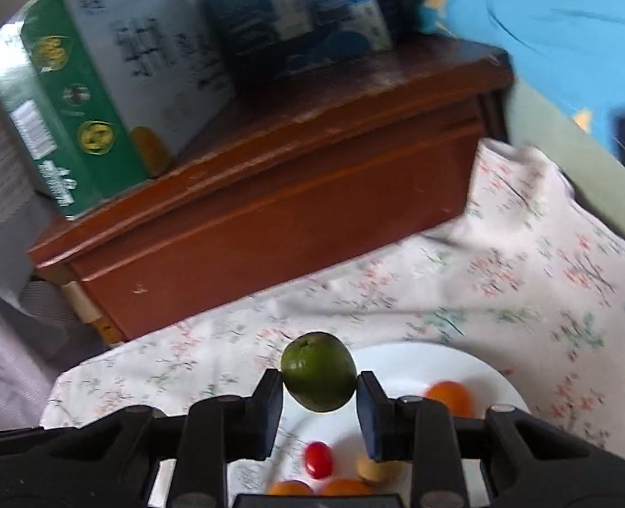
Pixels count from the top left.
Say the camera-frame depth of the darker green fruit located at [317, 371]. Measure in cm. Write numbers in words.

Fourteen centimetres

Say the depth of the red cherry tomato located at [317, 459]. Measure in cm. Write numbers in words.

Twenty-four centimetres

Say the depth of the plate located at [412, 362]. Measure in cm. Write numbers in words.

Twenty-nine centimetres

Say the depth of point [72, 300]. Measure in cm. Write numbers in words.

Fifty-seven centimetres

